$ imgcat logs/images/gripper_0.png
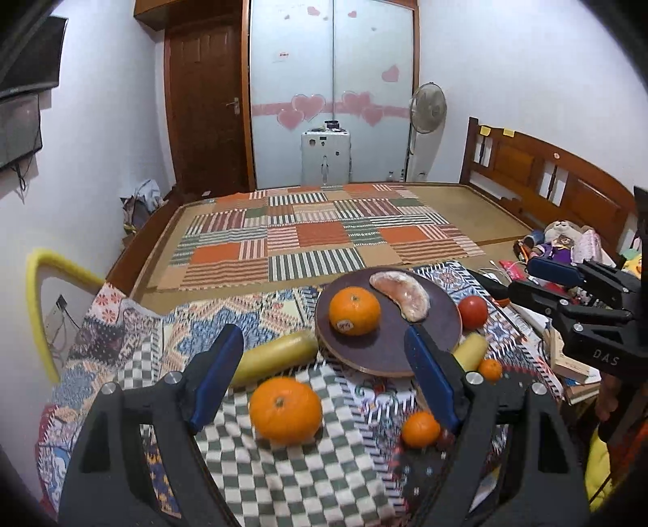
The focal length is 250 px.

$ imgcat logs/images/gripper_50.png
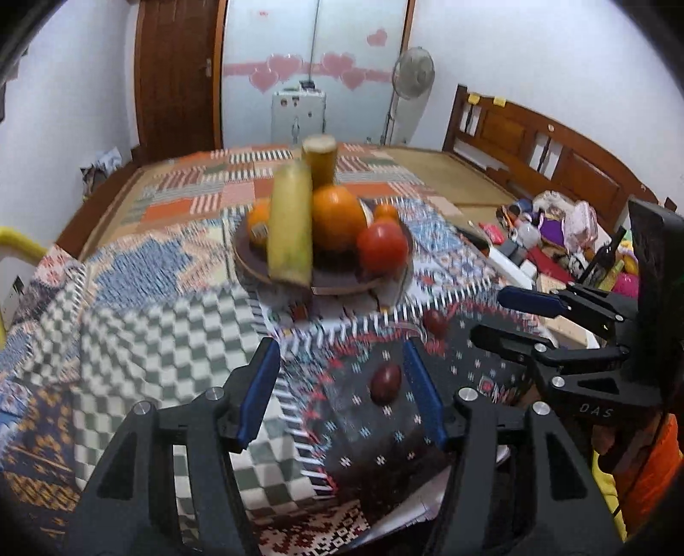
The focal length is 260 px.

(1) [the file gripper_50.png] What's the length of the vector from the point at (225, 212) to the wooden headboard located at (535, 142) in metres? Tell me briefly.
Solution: That's roughly 1.453 m.
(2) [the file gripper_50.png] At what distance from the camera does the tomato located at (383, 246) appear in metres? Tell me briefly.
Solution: Somewhere near 0.212 m.
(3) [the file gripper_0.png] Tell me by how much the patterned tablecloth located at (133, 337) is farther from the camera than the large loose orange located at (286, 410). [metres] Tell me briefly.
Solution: Depth difference is 0.214 m.
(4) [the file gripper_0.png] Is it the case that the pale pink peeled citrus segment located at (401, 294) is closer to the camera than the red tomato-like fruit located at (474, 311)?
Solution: no
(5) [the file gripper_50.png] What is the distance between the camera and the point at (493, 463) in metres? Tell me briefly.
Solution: Somewhere near 0.044 m.
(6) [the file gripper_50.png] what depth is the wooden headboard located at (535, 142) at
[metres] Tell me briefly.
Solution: Close to 0.956 m.
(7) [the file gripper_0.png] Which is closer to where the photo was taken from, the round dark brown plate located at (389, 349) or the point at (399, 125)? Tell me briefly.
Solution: Closer: the round dark brown plate located at (389, 349)
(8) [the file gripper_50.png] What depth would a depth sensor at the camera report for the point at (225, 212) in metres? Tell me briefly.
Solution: The camera is 0.679 m from the point at (225, 212).
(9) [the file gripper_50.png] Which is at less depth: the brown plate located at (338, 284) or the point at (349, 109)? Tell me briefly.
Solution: The brown plate located at (338, 284) is in front.
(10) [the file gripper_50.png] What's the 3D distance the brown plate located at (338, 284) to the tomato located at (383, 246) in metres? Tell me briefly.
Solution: Around 0.050 m.
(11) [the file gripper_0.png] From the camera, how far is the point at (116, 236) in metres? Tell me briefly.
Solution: Its depth is about 1.266 m.
